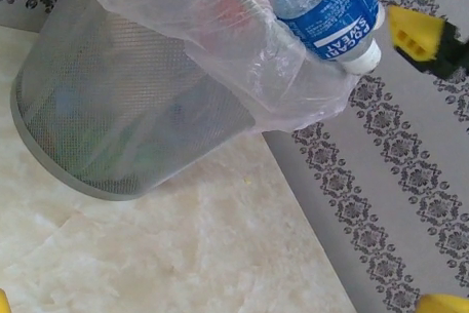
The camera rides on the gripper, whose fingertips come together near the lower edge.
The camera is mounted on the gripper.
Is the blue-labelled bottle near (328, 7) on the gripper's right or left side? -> I'd say right.
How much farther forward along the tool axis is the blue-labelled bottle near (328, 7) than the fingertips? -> Roughly 21.6 centimetres.
